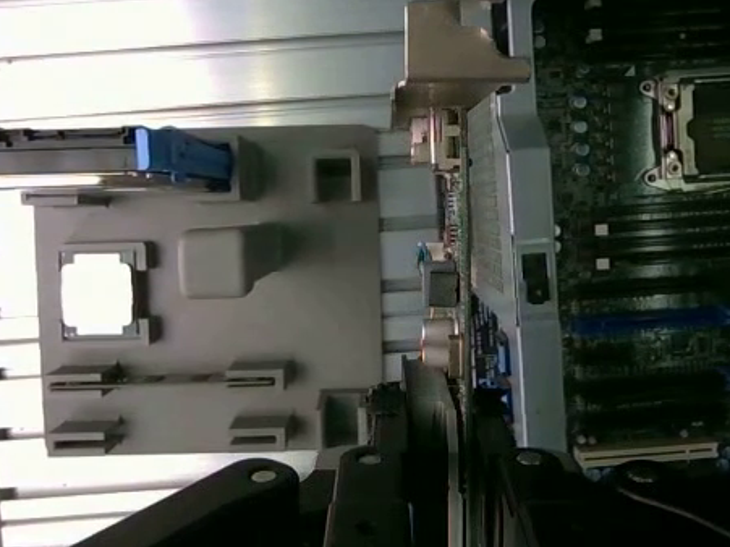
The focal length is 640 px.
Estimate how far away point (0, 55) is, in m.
0.408
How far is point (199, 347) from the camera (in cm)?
40.7
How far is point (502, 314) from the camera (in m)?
0.280
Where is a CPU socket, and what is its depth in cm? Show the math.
Location: (724, 115)
Edges: (720, 68), (724, 188)
Apparent span = sqrt((724 - 720)**2 + (188 - 68)**2) = 120 px
True span ~ 7.4 cm
Distance from the camera = focal length * true span / apparent span = 640 * 7.4 / 120 = 39.5 cm
